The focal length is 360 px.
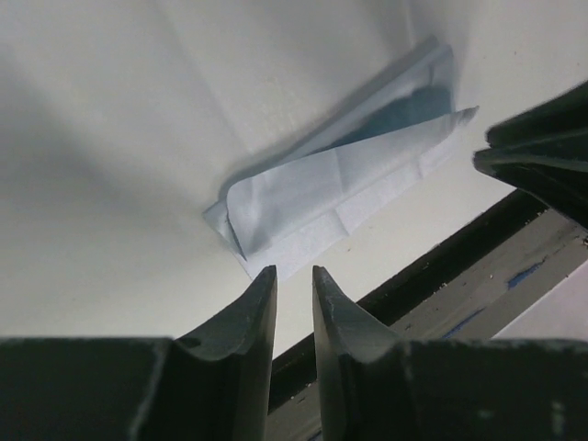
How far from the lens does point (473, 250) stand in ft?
0.879

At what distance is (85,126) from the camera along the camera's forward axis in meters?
0.119

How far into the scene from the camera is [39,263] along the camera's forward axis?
0.132 m

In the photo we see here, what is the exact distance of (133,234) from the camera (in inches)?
5.66

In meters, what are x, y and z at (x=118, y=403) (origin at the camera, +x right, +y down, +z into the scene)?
(-0.016, 0.016, 0.031)

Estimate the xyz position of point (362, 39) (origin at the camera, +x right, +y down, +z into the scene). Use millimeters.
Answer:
(28, -78, 151)

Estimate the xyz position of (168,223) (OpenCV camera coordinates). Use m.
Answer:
(-0.053, 0.000, 0.148)

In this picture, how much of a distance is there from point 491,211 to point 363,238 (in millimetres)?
117

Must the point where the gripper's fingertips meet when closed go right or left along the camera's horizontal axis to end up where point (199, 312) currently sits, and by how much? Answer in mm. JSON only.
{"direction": "left", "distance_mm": 46}

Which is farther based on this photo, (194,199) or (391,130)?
(391,130)

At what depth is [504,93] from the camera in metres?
0.206

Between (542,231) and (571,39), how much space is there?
0.151 metres

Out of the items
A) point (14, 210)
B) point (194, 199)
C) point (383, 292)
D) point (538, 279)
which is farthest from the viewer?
point (538, 279)

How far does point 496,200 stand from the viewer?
25.3cm

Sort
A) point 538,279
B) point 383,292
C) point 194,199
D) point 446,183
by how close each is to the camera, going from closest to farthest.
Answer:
point 194,199 → point 446,183 → point 383,292 → point 538,279

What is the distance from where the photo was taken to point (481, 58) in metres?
0.186

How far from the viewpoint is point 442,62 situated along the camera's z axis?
175 mm

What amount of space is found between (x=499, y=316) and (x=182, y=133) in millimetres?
328

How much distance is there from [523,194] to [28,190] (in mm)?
303

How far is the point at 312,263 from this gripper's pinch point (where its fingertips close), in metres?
0.048

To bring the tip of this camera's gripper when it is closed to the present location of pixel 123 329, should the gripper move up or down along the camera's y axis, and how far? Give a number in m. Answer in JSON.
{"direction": "down", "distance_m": 0.030}

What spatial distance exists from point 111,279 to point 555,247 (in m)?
0.356

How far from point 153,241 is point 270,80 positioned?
0.081 meters

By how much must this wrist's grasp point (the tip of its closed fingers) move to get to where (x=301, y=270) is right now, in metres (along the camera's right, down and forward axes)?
(0.004, 0.008, 0.046)

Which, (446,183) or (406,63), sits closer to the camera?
(406,63)

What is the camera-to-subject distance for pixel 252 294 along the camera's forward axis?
0.109 metres

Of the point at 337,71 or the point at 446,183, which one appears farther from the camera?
the point at 446,183
